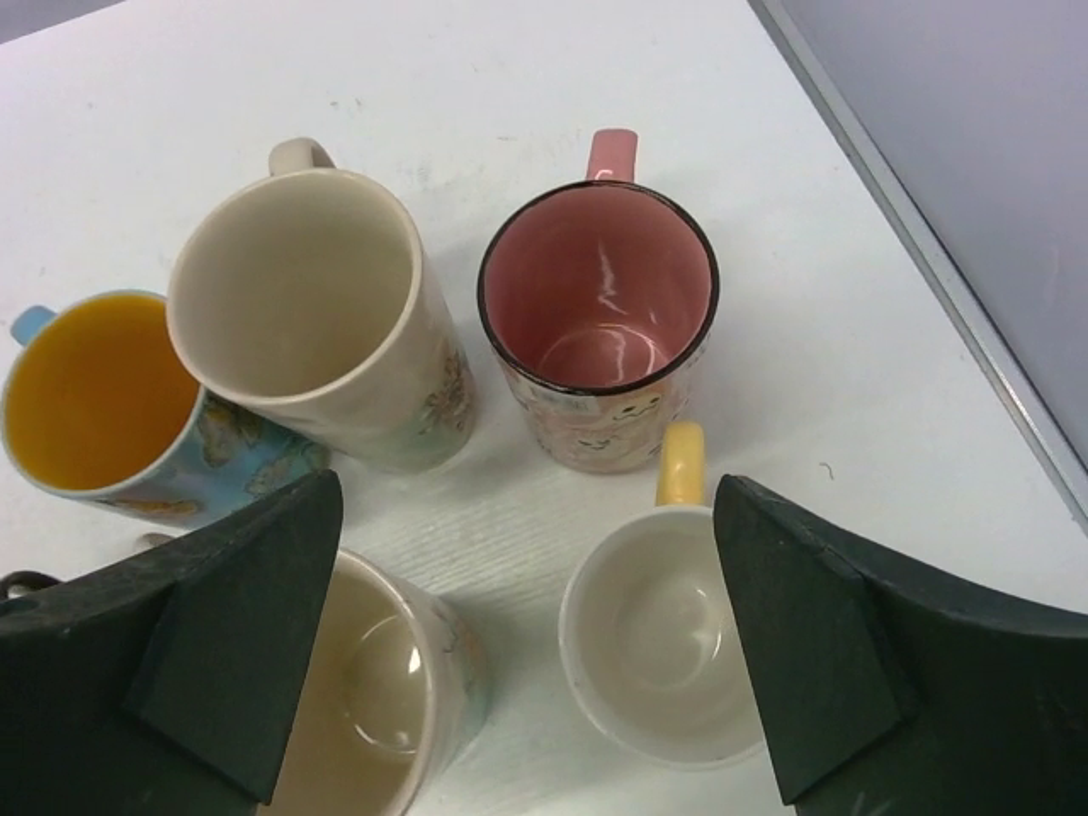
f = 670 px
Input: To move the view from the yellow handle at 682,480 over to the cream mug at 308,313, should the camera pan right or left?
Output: left
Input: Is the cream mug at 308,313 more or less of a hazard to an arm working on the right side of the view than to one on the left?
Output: less
